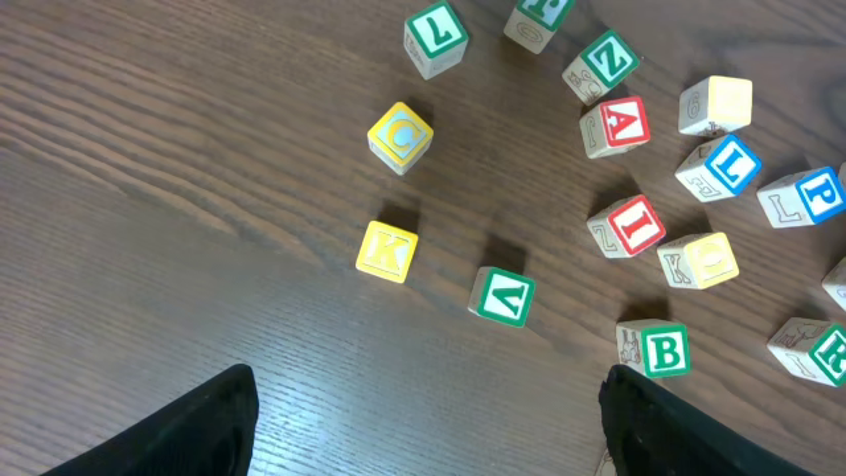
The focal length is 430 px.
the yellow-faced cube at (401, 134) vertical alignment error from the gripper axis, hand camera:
up by 1.5 cm
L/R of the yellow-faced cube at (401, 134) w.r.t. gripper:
left
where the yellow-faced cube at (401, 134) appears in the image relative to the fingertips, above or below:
above
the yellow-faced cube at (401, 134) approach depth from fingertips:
18.7 cm
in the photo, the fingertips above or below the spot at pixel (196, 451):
above
